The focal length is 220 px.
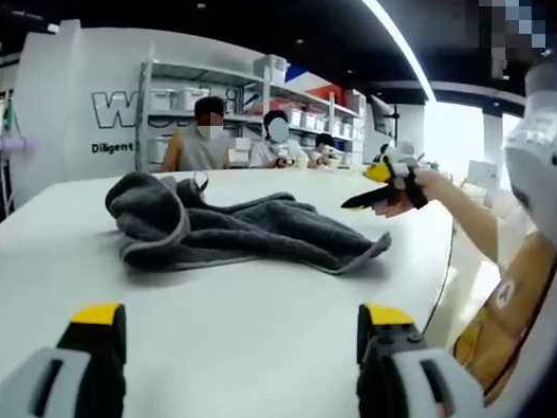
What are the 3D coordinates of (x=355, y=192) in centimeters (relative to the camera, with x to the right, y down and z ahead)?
(32.6, -6.9, 89.9)

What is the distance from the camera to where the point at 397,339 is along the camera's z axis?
0.228ft

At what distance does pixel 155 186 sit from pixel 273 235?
0.169 metres

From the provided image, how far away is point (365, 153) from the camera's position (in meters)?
5.164

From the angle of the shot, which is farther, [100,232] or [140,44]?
[140,44]

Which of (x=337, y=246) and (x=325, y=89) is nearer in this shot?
(x=337, y=246)

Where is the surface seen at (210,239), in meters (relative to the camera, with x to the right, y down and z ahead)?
(-0.090, 0.041, 0.288)

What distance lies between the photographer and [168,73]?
200.9 cm

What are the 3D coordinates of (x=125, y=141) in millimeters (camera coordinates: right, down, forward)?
(-1670, -754, 1956)

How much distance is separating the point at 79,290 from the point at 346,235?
0.347 metres

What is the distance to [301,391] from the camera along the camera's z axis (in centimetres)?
11.1

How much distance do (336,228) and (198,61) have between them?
302.8 centimetres

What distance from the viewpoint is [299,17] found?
235.6cm

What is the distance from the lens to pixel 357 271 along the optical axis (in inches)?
10.84

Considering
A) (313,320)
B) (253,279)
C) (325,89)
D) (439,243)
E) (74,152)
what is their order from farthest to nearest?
(325,89)
(74,152)
(439,243)
(253,279)
(313,320)

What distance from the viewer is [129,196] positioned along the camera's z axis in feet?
0.785

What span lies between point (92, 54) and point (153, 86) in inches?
37.07

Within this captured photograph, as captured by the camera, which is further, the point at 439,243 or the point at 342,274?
the point at 439,243

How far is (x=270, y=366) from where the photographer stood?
131 mm

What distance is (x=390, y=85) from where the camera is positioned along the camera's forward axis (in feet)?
15.367

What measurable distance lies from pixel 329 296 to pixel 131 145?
2588 mm

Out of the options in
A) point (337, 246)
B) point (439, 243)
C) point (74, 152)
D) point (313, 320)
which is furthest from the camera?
point (74, 152)

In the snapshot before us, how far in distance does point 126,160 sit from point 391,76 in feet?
17.946
